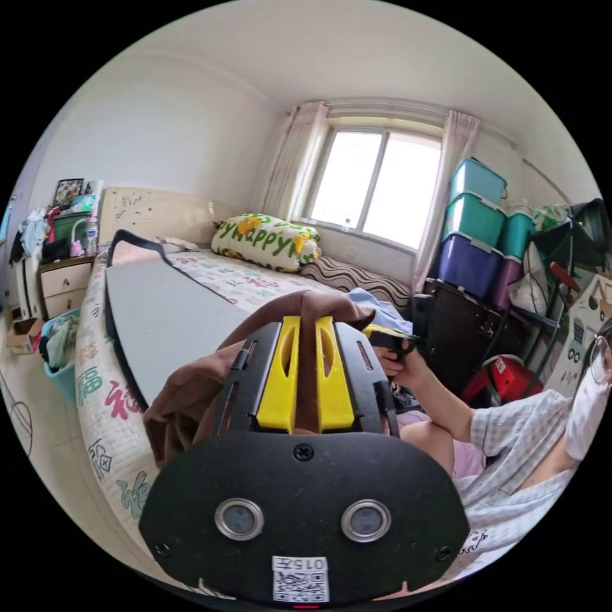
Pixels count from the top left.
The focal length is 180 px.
Prompt: how far away is the printed pillow @ x=265, y=243 from the camera in this shot
Response: Roughly 1.67 m.

Prompt: Depth ordering question: the grey flat board @ x=166, y=317 in front of the point at x=334, y=211 relative to the camera? (Y/N)
Response: Y.

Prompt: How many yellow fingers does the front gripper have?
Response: Two yellow fingers.

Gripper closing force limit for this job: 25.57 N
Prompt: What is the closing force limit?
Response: The closing force limit is 25.57 N.

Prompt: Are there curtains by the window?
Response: Yes, there are curtains on both sides of the window.

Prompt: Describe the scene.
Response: A fisheye view shows a bedroom with a bed, a bright window and stacked storage boxes. A black and yellow gripper holds brown fabric in the foreground, and a person in checked clothing sits on the right. A grey flat board lies on the bed.

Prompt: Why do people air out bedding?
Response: Airing out bedding helps remove moisture and keeps it smelling fresh.

Prompt: Can you tell how far the point at x=153, y=250 is from the camera?
Response: Roughly 1.20 m.

